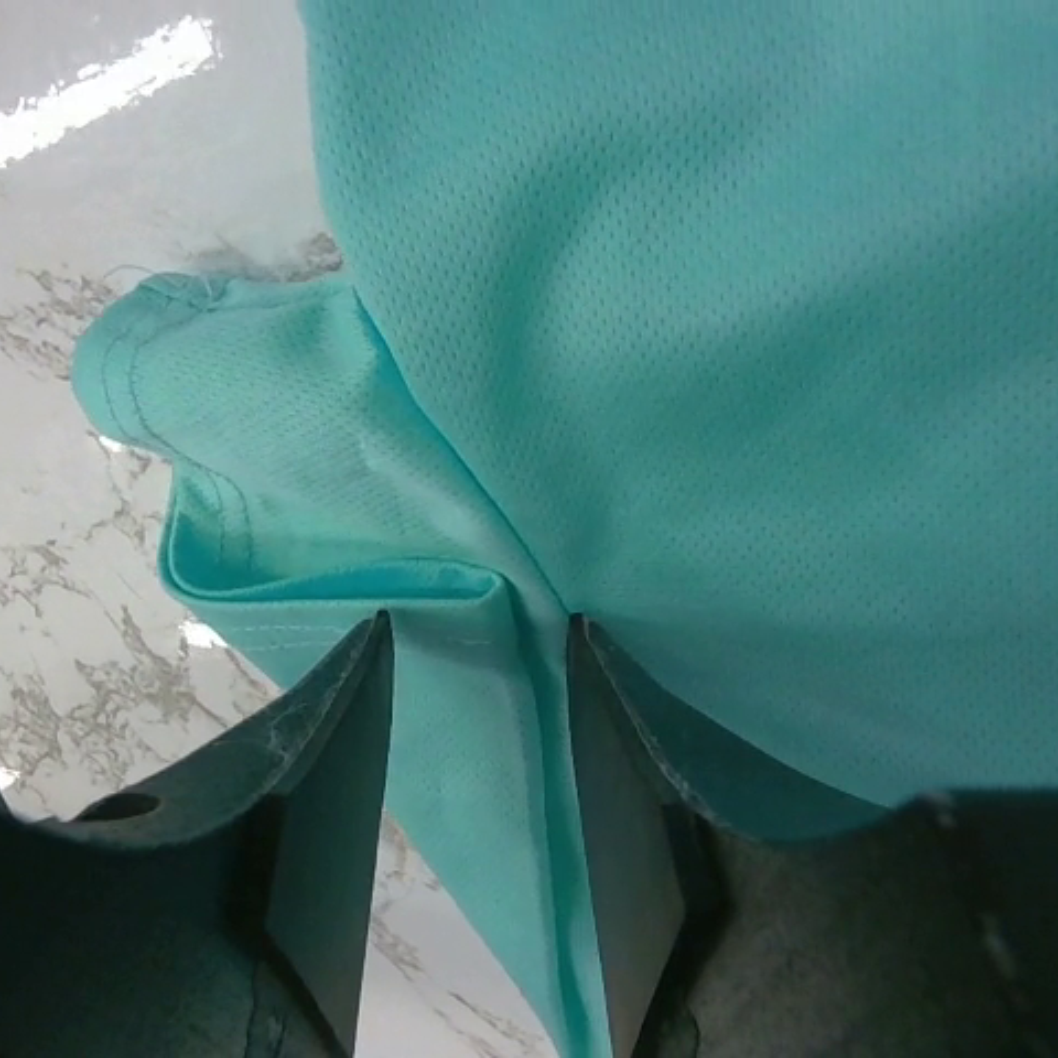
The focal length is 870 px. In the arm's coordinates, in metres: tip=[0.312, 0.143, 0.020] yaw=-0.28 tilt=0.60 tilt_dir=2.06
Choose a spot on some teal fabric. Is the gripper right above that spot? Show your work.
Teal fabric: at (752, 336)
Spot straight below the gripper: (482, 644)
Gap right in the image ~ 0.038 m
Gap up in the image ~ 0.058 m
Image right, in the arm's axes = (cos(yaw), sin(yaw)) = (cos(-0.28), sin(-0.28)) = (0.961, -0.276)
Image up, in the arm's axes = (-sin(yaw), cos(yaw)) = (0.276, 0.961)
Move = gap right * image right + gap up * image up = 0.038 * (0.961, -0.276) + 0.058 * (0.276, 0.961) = (0.053, 0.045) m
New position = tip + move = (0.312, 0.143) + (0.053, 0.045) = (0.365, 0.188) m
Distance to move = sqrt(0.053**2 + 0.045**2) = 0.070 m
Lined up (within 0.02 m)? 0.070 >= 0.02, so no
